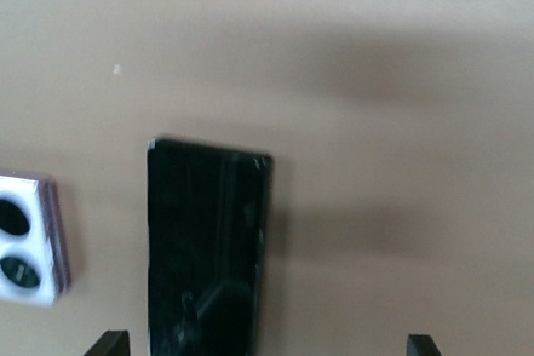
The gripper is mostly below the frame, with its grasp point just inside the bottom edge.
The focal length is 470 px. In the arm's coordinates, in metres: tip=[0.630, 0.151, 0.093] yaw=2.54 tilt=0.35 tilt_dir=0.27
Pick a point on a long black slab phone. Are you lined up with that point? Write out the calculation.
Long black slab phone: at (208, 259)
Spot straight below the gripper: (322, 216)
Gap right in the picture: about -0.064 m
Gap up in the picture: about -0.027 m
Picture right, in the arm's axes = (cos(yaw), sin(yaw)) = (cos(2.54), sin(2.54)) = (-0.824, 0.566)
Picture up, in the arm's axes = (-sin(yaw), cos(yaw)) = (-0.566, -0.824)
Move = gap right * picture right + gap up * picture up = -0.064 * (-0.824, 0.566) + (-0.027) * (-0.566, -0.824) = (0.068, -0.014) m
Target = tip + move = (0.630, 0.151) + (0.068, -0.014) = (0.698, 0.137) m
Distance to move = sqrt(0.068^2 + (-0.014)^2) = 0.069 m
Lined up (within 0.02 m)? 0.069 >= 0.02, so no
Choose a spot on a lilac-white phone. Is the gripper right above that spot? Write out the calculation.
Lilac-white phone: at (4, 233)
Spot straight below the gripper: (322, 216)
Gap right in the picture: about -0.205 m
Gap up in the picture: about -0.024 m
Picture right, in the arm's axes = (cos(yaw), sin(yaw)) = (cos(2.54), sin(2.54)) = (-0.824, 0.566)
Picture up, in the arm's axes = (-sin(yaw), cos(yaw)) = (-0.566, -0.824)
Move = gap right * picture right + gap up * picture up = -0.205 * (-0.824, 0.566) + (-0.024) * (-0.566, -0.824) = (0.183, -0.096) m
Target = tip + move = (0.630, 0.151) + (0.183, -0.096) = (0.813, 0.055) m
Distance to move = sqrt(0.183^2 + (-0.096)^2) = 0.207 m
Lined up (within 0.02 m)? 0.207 >= 0.02, so no
